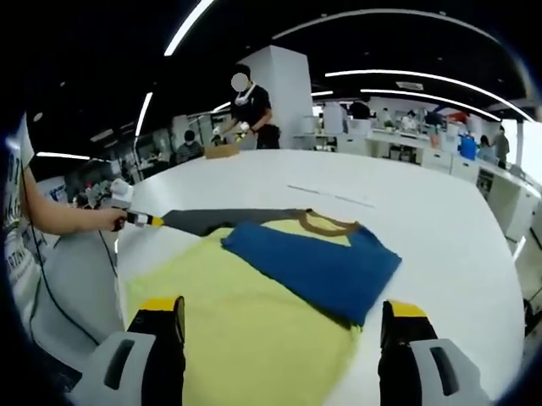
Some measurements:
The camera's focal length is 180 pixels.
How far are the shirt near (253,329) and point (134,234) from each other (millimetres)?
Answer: 506
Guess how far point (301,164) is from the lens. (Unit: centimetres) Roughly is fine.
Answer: 86
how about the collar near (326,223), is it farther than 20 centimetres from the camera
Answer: yes
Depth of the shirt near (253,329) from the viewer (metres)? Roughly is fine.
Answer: 0.19
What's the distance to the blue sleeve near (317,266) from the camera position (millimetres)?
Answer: 264
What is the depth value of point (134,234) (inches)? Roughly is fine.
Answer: 17
